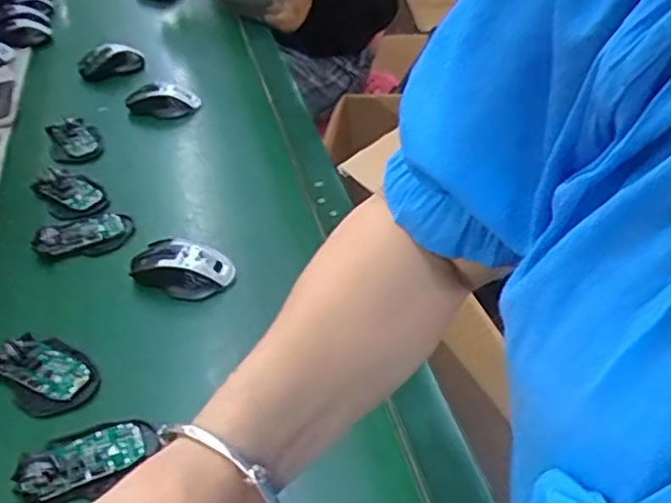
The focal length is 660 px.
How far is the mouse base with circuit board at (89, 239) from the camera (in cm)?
81.0
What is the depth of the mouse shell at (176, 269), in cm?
74.8
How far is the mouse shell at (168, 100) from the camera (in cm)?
109.3
